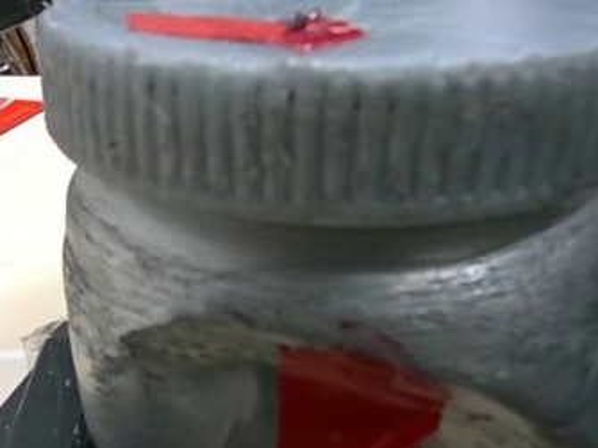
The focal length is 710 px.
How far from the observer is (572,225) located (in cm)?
5.7

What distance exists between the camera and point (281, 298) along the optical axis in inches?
2.10

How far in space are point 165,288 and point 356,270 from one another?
0.58 inches

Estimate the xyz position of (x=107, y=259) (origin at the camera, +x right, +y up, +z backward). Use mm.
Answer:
(-16, -3, -56)

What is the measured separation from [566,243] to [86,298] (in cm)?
3.9

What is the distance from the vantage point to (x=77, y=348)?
0.061 m

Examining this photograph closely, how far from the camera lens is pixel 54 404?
0.066 meters

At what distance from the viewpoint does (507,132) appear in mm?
50

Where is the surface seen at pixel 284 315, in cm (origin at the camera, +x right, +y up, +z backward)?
(-0.1, -0.7, -5.4)

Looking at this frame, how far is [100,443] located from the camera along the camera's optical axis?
0.205 ft

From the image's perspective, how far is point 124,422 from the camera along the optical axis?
0.059m

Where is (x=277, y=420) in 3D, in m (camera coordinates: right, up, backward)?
(-0.002, -0.016, -0.055)

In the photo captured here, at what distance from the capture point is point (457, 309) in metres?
0.055

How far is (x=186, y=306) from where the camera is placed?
0.177 ft
